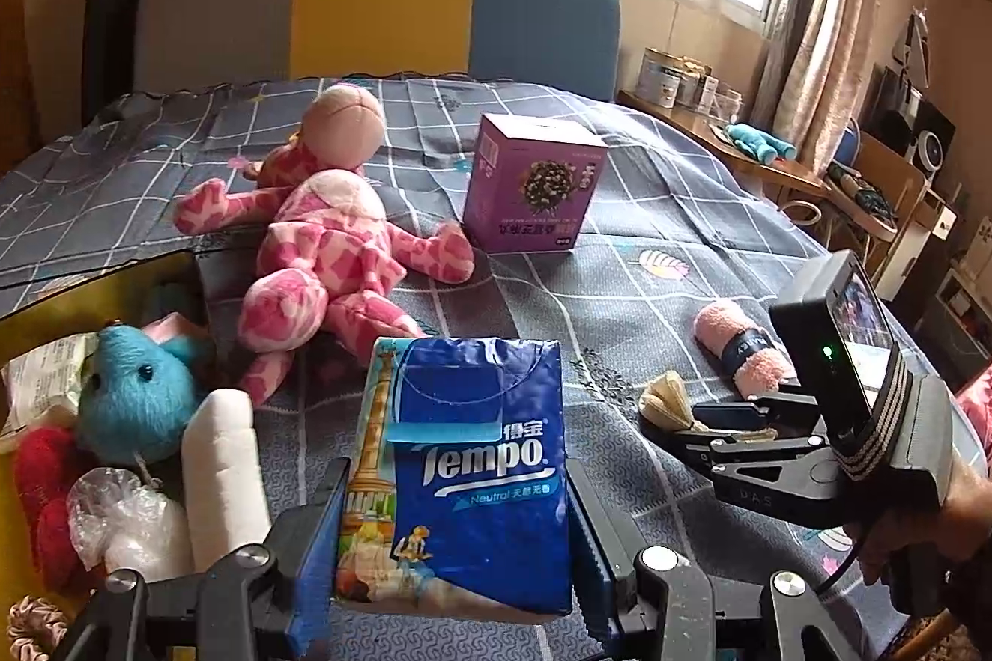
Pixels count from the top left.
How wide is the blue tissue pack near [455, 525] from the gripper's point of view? 0.048 meters
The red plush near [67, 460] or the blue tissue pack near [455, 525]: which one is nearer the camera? the blue tissue pack
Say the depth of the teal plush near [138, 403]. 0.183 meters
